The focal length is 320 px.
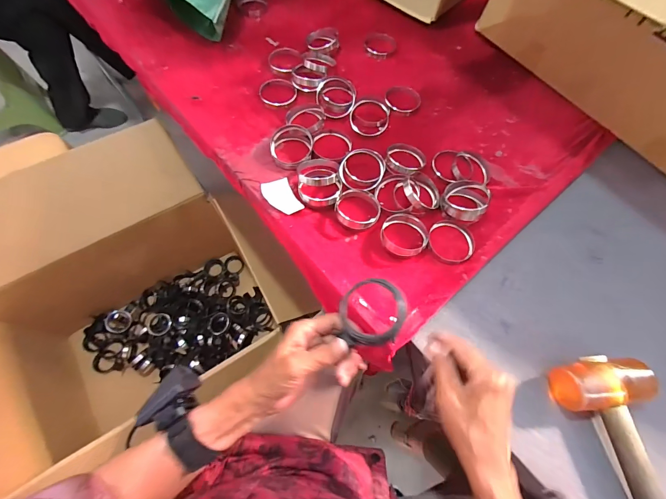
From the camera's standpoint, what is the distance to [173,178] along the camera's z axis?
1.137 m

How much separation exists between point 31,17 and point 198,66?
40.56 inches

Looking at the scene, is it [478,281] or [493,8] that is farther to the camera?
[493,8]

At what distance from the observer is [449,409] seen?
0.313 meters

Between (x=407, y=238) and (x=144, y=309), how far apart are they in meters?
1.023

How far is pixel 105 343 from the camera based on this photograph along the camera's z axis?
1058mm

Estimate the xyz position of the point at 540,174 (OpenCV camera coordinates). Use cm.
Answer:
(37.2, -13.4, 56.9)

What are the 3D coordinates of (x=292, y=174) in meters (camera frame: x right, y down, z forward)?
(-0.069, -0.129, 0.547)

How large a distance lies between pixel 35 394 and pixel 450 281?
1.069 meters

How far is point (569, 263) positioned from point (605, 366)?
0.550ft

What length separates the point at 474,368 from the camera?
1.050ft

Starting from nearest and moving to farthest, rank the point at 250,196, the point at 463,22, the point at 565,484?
the point at 565,484, the point at 250,196, the point at 463,22

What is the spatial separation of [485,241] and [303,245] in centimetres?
29.2

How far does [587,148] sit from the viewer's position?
59.0 centimetres

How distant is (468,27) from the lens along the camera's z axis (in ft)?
2.371

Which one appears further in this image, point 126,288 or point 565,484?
point 126,288

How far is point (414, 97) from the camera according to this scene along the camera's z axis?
0.615m

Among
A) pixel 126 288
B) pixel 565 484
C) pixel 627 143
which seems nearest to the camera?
pixel 565 484

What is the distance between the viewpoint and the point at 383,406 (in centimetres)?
104.0

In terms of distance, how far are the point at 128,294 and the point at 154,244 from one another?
0.215 metres

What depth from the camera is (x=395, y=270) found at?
0.480 m

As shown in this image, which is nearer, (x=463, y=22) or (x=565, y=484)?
(x=565, y=484)

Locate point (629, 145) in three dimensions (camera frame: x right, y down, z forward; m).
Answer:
(0.580, -0.203, 0.619)
